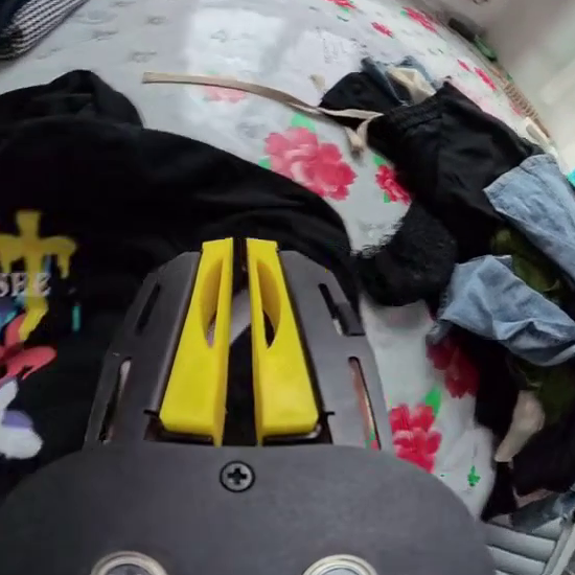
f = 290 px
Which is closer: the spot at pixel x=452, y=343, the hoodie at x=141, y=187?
hoodie at x=141, y=187
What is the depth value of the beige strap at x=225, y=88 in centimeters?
46.8
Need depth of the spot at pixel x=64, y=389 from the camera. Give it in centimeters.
24.7
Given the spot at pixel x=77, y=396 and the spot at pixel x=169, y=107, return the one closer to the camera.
spot at pixel x=77, y=396
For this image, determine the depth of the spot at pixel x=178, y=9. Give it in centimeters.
48.8
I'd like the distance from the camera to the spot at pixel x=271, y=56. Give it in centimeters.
54.4
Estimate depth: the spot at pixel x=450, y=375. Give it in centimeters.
50.5
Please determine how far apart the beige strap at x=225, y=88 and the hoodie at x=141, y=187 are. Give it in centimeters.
33.1
